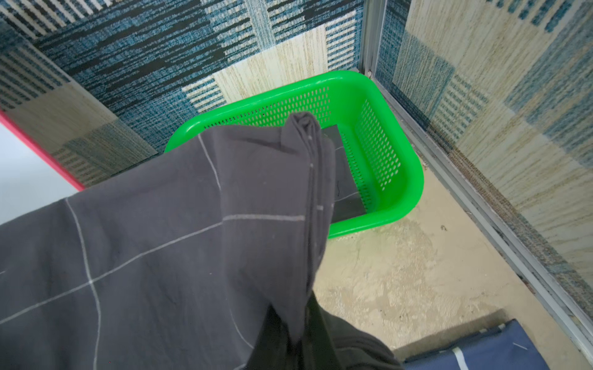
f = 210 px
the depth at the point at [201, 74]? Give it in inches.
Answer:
16.6 in or so.
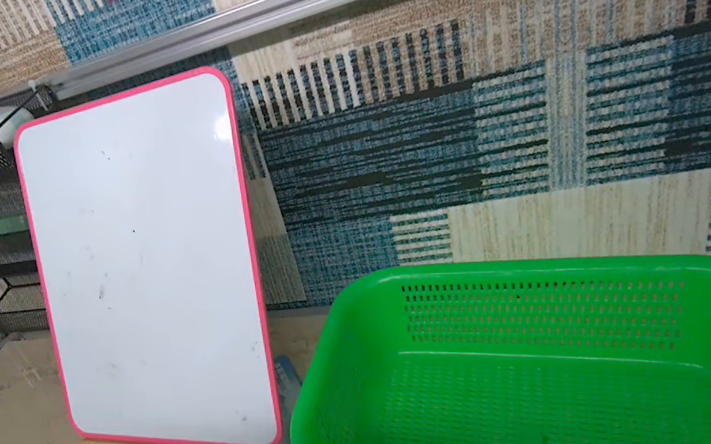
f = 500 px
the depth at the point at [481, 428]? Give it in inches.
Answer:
20.7 in or so.
